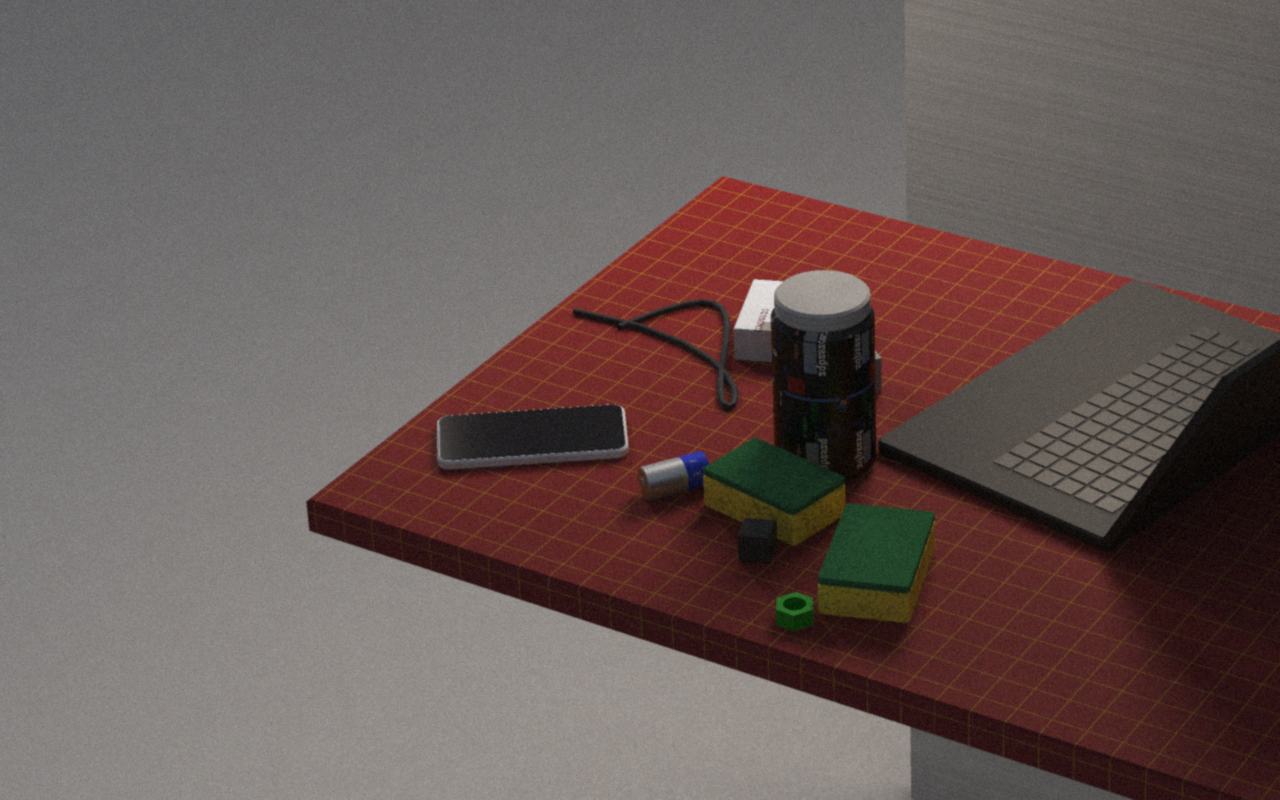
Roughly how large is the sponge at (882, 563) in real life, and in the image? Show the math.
Actual span ≈ 7.3 cm
Endpoints: (825, 557), (927, 568)
Span in pixels = √((927 − 825)² + (568 − 557)²) = 103 px
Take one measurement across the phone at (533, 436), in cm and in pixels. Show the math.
Actual span ≈ 14.5 cm
Endpoints: (437, 443), (626, 430)
Span in pixels = √((626 − 437)² + (443 − 430)²) = 189 px
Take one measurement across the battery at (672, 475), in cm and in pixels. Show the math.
Actual span ≈ 4.9 cm
Endpoints: (639, 484), (702, 468)
Span in pixels = √((702 − 639)² + (484 − 468)²) = 65 px
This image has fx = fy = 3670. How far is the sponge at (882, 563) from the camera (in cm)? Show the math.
Depth = focal length × actual span ÷ span in pixels = 3670 × 7.3 ÷ 103 = 260.1 cm
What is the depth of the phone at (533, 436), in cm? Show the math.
Depth = focal length × actual span ÷ span in pixels = 3670 × 14.5 ÷ 189 = 281.6 cm
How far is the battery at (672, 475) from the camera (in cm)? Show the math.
Depth = focal length × actual span ÷ span in pixels = 3670 × 4.9 ÷ 65 = 276.7 cm
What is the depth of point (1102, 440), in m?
2.77
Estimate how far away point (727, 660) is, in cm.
259.9
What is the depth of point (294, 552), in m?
4.38
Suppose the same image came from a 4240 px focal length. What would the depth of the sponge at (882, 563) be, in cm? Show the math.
Depth = focal length × actual span ÷ span in pixels = 4240 × 7.3 ÷ 103 = 300.5 cm
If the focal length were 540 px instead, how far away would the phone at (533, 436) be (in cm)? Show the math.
Depth = focal length × actual span ÷ span in pixels = 540 × 14.5 ÷ 189 = 41.4 cm
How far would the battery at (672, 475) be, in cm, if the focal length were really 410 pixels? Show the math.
Depth = focal length × actual span ÷ span in pixels = 410 × 4.9 ÷ 65 = 30.9 cm
